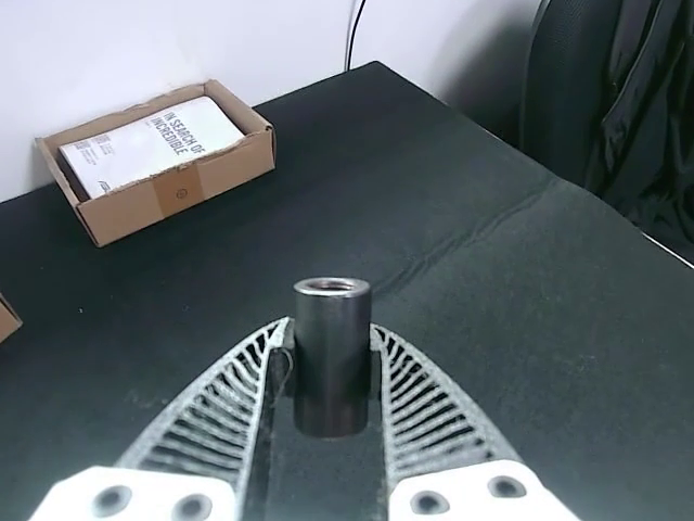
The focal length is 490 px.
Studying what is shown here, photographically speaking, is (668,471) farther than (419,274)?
No

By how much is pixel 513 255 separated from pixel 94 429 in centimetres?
36.4

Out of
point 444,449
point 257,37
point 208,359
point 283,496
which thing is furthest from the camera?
point 257,37

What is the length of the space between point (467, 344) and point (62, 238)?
1.198 ft

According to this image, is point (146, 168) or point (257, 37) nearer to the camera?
point (146, 168)

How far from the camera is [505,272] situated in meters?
0.439

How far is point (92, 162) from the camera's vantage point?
0.449 m

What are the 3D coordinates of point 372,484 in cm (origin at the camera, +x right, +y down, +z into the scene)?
(0.9, 14.5, 31.9)

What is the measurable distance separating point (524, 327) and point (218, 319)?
249 mm

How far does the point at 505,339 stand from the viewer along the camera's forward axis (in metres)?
0.394

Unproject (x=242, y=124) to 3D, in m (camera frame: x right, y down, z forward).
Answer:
(-0.118, -0.138, 0.496)

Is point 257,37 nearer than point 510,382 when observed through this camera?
No

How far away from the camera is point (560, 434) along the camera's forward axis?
346 mm

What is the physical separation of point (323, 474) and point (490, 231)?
27.1 centimetres

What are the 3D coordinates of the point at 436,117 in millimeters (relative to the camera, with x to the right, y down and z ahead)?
(94, -172, 589)

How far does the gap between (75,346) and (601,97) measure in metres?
0.706

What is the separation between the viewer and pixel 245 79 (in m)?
0.557

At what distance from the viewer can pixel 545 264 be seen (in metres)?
0.448

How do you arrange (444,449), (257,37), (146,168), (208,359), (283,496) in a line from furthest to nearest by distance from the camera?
(257,37)
(146,168)
(208,359)
(283,496)
(444,449)

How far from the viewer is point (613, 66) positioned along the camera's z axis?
2.229 ft

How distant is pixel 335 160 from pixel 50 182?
0.930 ft

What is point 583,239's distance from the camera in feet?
1.543

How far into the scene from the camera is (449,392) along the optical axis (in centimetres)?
10.1
